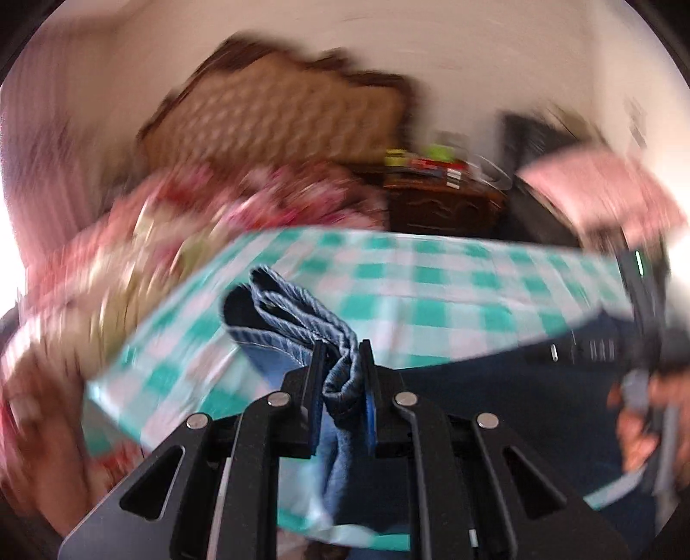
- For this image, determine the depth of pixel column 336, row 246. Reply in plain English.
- Maybe 23.7 inches.
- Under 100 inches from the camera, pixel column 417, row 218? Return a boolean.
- True
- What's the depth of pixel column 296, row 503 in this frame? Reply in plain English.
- Pixel column 296, row 503 sits about 7.4 inches away.
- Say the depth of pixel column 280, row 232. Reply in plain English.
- Pixel column 280, row 232 sits about 26.4 inches away.
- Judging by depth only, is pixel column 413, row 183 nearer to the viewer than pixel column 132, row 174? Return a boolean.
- True
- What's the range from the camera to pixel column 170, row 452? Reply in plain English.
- Looks like 1.9 inches.
